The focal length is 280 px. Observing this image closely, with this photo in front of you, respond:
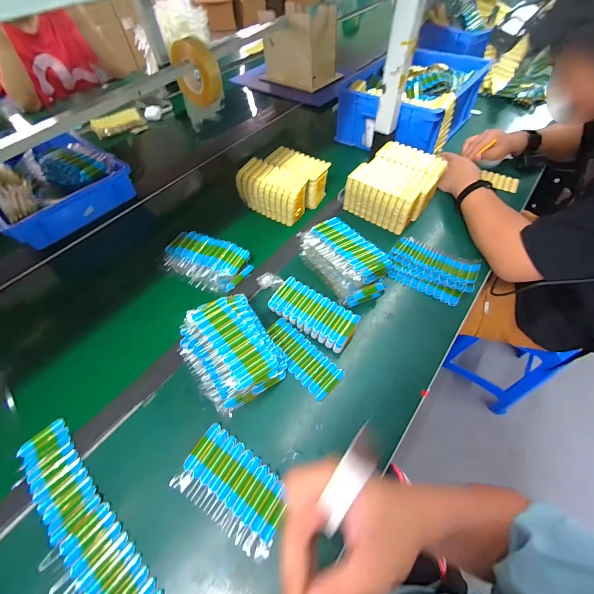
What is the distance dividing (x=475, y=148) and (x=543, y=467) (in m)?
2.02

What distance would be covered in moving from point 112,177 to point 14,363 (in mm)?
455

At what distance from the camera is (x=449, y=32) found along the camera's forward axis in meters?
1.02

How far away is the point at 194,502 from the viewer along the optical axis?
37.1 cm

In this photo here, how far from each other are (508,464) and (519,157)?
1.13m

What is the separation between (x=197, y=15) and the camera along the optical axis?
121.3cm

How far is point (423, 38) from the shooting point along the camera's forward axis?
1090 mm

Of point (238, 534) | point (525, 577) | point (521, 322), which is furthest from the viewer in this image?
point (521, 322)

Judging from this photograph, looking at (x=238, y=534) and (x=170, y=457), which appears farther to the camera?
(x=170, y=457)

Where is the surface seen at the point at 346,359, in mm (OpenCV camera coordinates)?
(85, 108, 477)

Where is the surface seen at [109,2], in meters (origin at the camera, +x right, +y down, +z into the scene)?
(-0.781, -1.222, 1.153)

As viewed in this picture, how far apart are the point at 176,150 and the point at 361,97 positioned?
3.212 feet

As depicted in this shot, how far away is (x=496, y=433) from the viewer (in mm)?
1130

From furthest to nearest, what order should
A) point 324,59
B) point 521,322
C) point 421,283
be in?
point 324,59
point 521,322
point 421,283

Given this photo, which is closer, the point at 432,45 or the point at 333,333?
the point at 333,333

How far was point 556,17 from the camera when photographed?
1.440 feet

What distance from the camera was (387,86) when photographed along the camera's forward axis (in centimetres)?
62.0

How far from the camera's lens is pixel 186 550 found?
346 mm

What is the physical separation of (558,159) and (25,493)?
1.39m

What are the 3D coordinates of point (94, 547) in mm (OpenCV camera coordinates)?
(-251, 311, 345)

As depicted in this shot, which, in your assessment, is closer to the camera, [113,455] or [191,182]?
[113,455]

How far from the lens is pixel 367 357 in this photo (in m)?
0.48

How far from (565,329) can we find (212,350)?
0.81m
